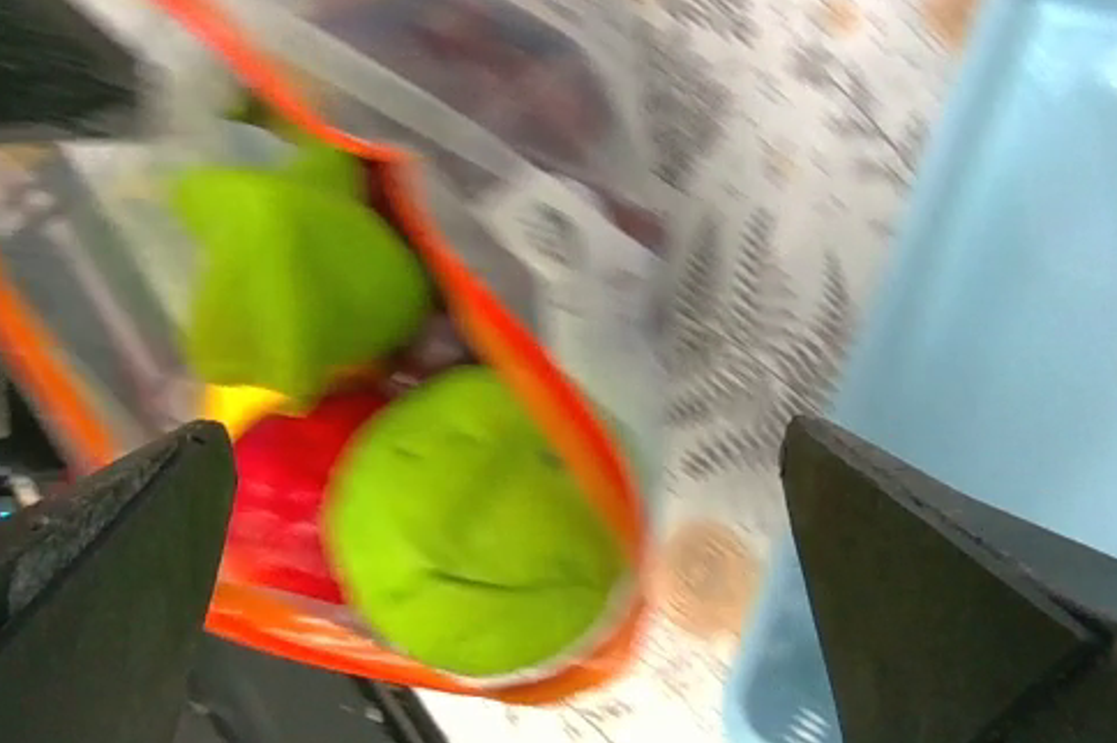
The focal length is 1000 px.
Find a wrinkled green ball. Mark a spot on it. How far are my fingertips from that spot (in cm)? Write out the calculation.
Where the fingertips would meet: pixel (504, 443), depth ~ 14.9 cm
Wrinkled green ball: pixel (476, 561), depth ~ 19.9 cm
Forward = object depth - fingertip depth = 19.9 - 14.9 = 5.0 cm
Right of the fingertips ~ -0.6 cm
Down from the fingertips ~ 3.0 cm
Straight-line distance = sqrt(forward**2 + right**2 + down**2) = sqrt(5.0**2 + (-0.6)**2 + 3.0**2) = 5.9 cm
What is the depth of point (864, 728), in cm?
11.5
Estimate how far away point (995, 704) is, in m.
0.083
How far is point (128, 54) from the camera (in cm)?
18.6
